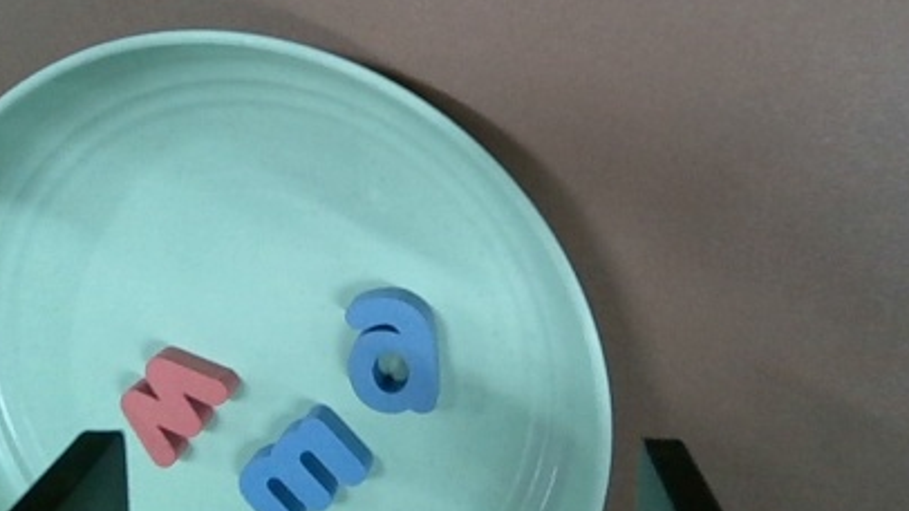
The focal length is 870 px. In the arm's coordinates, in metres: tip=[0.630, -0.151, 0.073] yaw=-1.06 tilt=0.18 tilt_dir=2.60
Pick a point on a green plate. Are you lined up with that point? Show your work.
Green plate: at (27, 256)
Going straight down, the gripper lands at: (442, 338)
Error right in the picture ≈ -0.123 m
Error up in the picture ≈ 0.017 m
Picture right, in the arm's axes = (cos(yaw), sin(yaw)) = (cos(-1.06), sin(-1.06)) = (0.489, -0.872)
Picture up, in the arm's axes = (-sin(yaw), cos(yaw)) = (0.872, 0.489)
Move = error right × picture right + error up × picture up = -0.123 × (0.489, -0.872) + 0.017 × (0.872, 0.489) = (-0.045, 0.116) m
Goal = tip + move = (0.630, -0.151) + (-0.045, 0.116) = (0.585, -0.035) m
Length of the move = √((-0.045)² + 0.116²) = 0.124 m
Lined up (within 0.02 m)? 0.124 ≥ 0.02, so no
